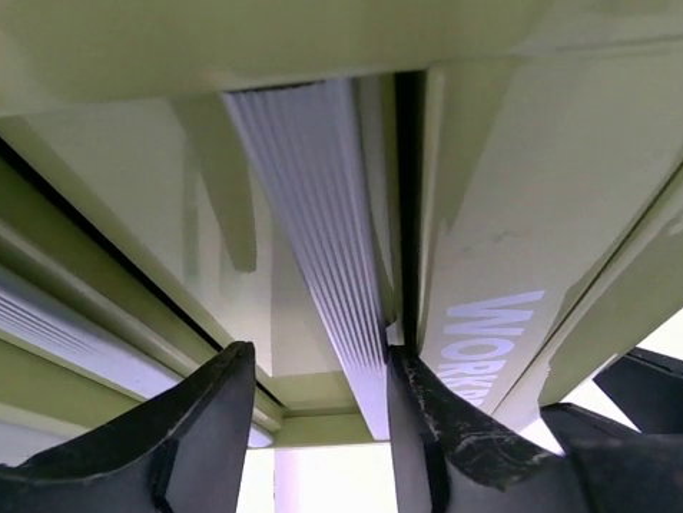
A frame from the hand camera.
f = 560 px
### Is pixel (122, 136) in excess of 0.05 meters from the lens? Reply YES or NO.
YES

### Guess how far pixel (68, 277) is from the lens. Answer in meters. Tell me briefly.
Around 0.101 meters.

### How much distance separates the camera from pixel (603, 171) (meters)? Tell me briefly.
The camera is 0.071 meters from pixel (603, 171).

### From pixel (122, 136), how far is pixel (603, 171) (meters)? Tell me briefly.
The distance is about 0.062 meters.

### Depth of pixel (128, 138) from the viewer (meters)? Tell me briefly.
Its depth is about 0.076 meters.

### Could you tell me how far apart pixel (128, 138) and pixel (68, 277) really are (meters)? Tell me briefly.
Around 0.038 meters.

### Compare pixel (560, 424) with pixel (277, 156): which one is closer to the camera? Tell me briefly.
Pixel (277, 156) is closest.

